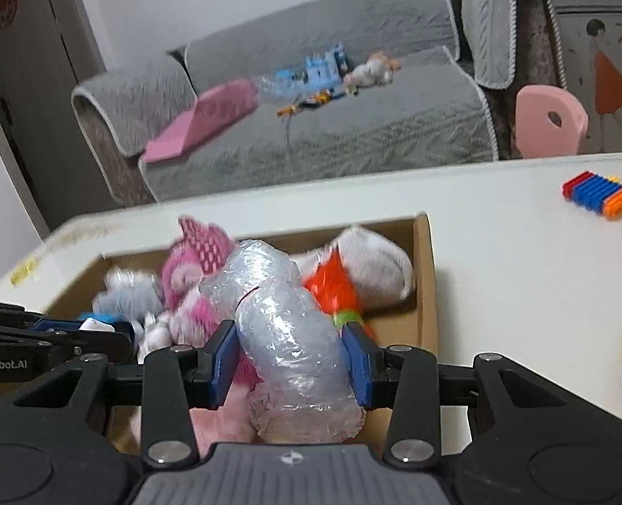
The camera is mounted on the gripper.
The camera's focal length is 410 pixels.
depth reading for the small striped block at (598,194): 0.302 m.
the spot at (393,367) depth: 0.104 m.
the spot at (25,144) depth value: 2.090 m.
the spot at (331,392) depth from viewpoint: 0.124 m.
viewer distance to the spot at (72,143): 2.054 m.
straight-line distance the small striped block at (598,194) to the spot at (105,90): 1.501 m.
